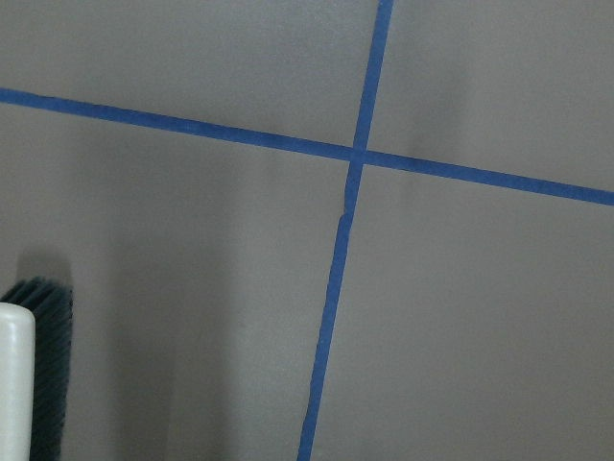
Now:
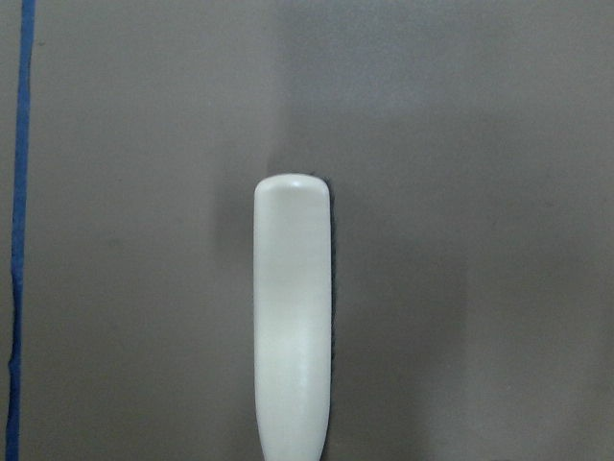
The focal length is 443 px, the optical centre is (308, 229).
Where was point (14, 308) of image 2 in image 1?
out of view
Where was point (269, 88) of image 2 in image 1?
[27, 199]
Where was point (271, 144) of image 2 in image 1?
[26, 247]
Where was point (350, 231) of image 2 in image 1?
[87, 327]
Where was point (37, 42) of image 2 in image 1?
out of view
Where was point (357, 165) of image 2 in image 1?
[97, 275]
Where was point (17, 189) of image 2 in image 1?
out of view
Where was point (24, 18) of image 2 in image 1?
out of view
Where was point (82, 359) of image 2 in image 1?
out of view
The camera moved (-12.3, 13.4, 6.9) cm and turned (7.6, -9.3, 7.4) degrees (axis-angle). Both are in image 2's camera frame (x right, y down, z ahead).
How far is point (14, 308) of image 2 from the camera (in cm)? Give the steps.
Same point in image 1: out of view, so can't triangulate
Depth ≈ 30.4 cm
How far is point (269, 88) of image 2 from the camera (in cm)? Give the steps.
Same point in image 1: (27, 199)
Lens distortion: small
Without the rotation = (27, 199) rotated by (-7.6, 9.3, -7.4) degrees = (120, 287)
Parallax in y = 287 - 88 = 199 px
Pixels from centre = 287 - 229 = 58 px
Depth = (focal length · move down - pixels from centre · move ahead) / parallax = (443 · 13.4 - 58 · 6.9) / 199 = (5936.2 - 400.2) / 199 = 5536 / 199 = 27.8 cm
